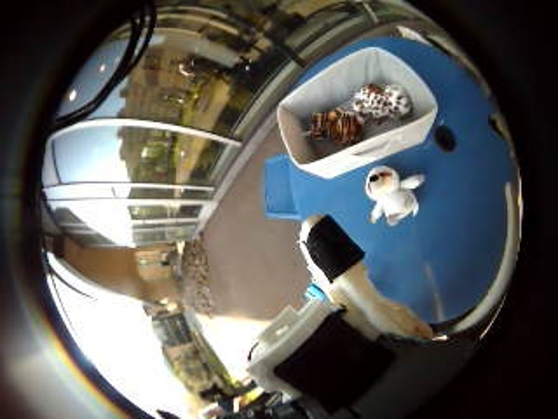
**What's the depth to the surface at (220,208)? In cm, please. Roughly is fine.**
It's 271 centimeters away.

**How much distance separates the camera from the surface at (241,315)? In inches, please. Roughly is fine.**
89 inches or so.

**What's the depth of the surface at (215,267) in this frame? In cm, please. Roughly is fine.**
It's about 305 centimeters away.

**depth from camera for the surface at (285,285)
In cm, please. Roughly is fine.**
Its depth is about 149 centimeters.

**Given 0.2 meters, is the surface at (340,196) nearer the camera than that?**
nope

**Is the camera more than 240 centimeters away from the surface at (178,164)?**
nope

